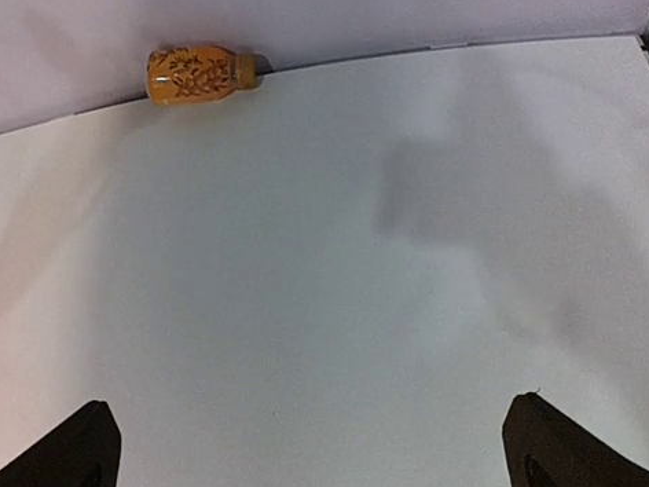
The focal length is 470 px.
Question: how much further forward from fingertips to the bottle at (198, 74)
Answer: The bottle at (198, 74): 42.1 centimetres.

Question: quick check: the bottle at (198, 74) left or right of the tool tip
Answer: Hmm, left.

